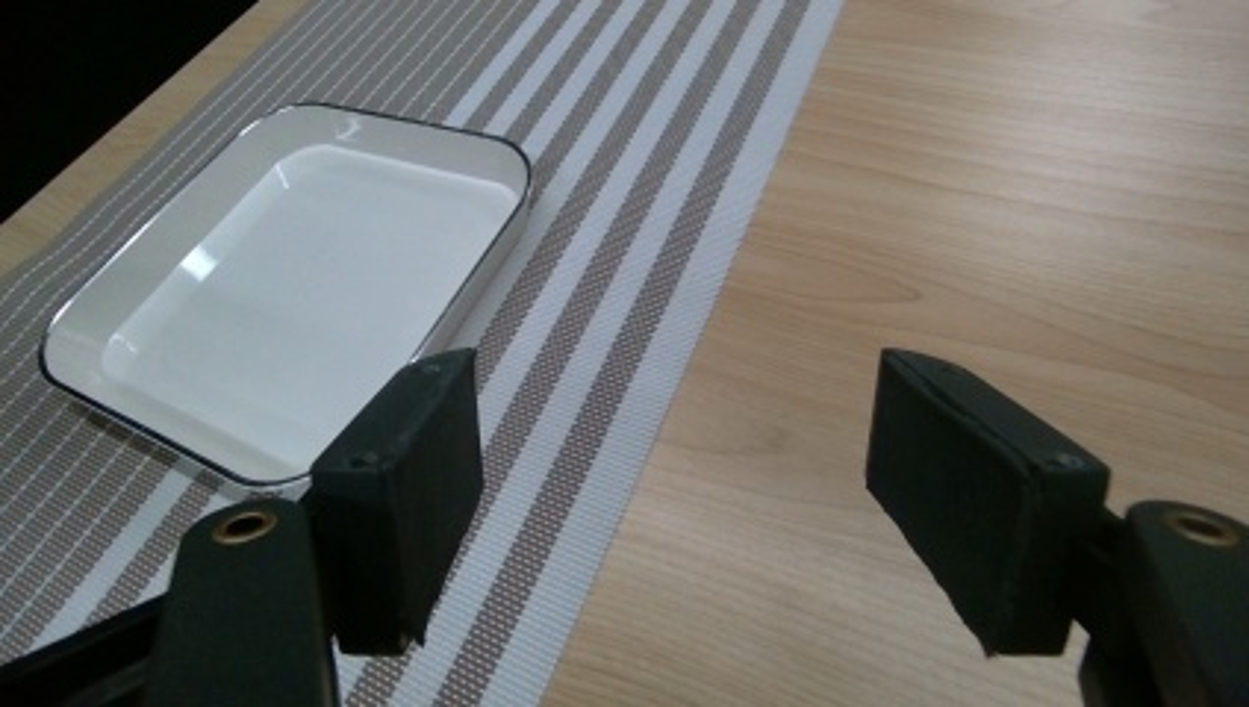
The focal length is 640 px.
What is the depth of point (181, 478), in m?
0.21
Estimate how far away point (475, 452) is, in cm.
9.7
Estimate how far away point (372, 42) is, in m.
0.34
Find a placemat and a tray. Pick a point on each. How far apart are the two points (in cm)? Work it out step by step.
Placemat: at (643, 92), depth ≈ 27.7 cm
Tray: at (301, 275), depth ≈ 25.1 cm
Difference across the image ≈ 15.8 cm
Depth difference = 27.7 - 25.1 = 2.6 cm
Straight-line distance = sqrt(difference across the image^2 + depth difference^2) = sqrt(15.8^2 + 2.6^2) = 16.0 cm
